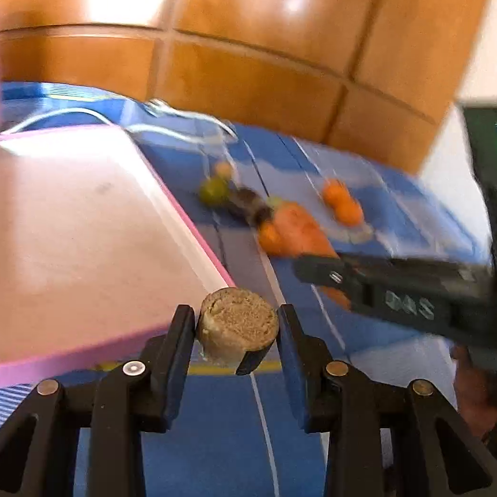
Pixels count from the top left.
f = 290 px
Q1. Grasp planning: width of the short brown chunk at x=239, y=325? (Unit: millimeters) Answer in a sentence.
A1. To fit around the short brown chunk at x=239, y=325, the fingers should spread 31 millimeters.

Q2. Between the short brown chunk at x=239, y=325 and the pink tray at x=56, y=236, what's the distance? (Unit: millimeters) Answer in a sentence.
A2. The short brown chunk at x=239, y=325 and the pink tray at x=56, y=236 are 190 millimeters apart.

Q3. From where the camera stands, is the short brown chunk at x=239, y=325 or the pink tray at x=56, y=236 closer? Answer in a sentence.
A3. Of the pink tray at x=56, y=236 and the short brown chunk at x=239, y=325, the one nearer the lens is the short brown chunk.

